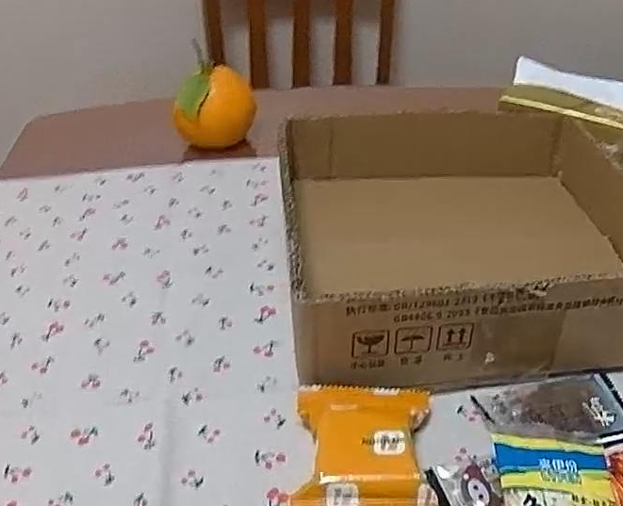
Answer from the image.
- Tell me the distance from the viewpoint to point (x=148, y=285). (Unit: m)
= 0.502
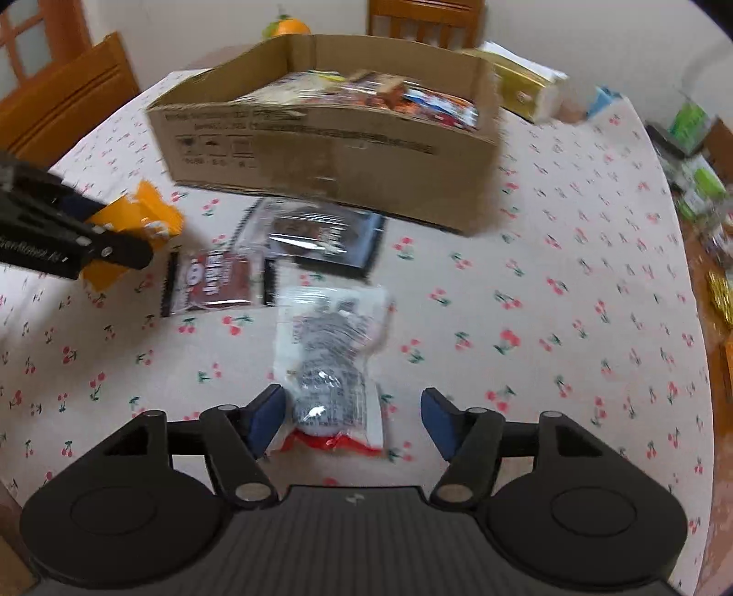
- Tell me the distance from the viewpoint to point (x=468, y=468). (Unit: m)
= 0.065
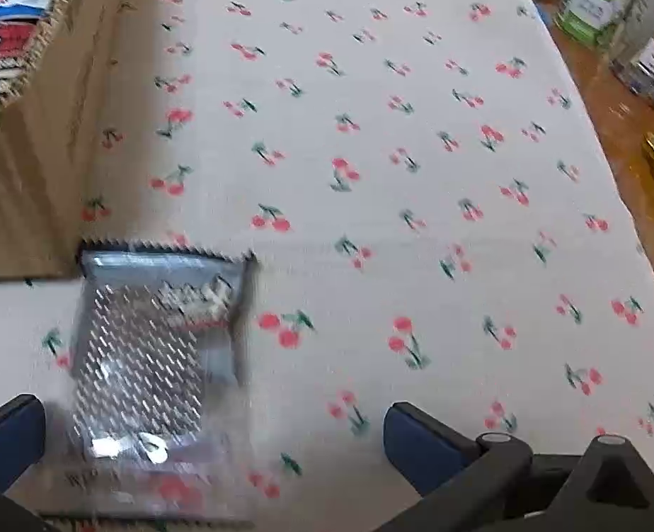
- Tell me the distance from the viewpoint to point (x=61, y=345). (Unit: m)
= 0.148
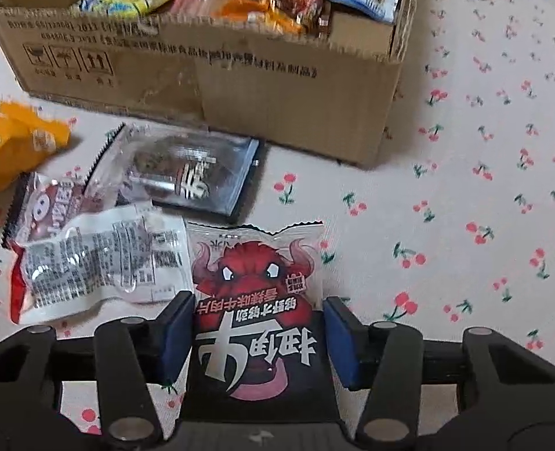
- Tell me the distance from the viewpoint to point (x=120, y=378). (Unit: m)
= 0.071
